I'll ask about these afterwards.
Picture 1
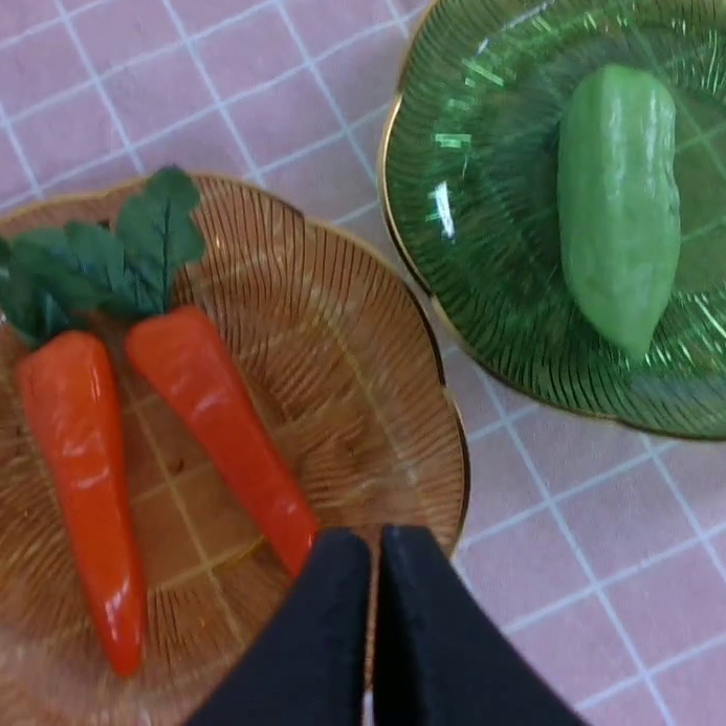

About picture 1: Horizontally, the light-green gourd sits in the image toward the right.
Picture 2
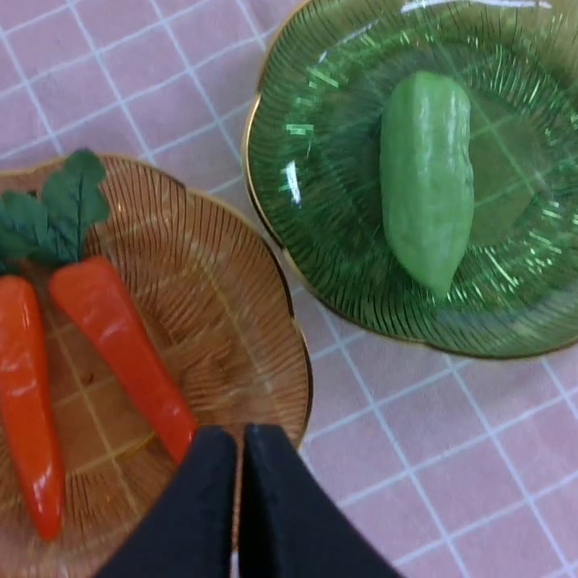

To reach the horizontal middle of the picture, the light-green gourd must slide left.
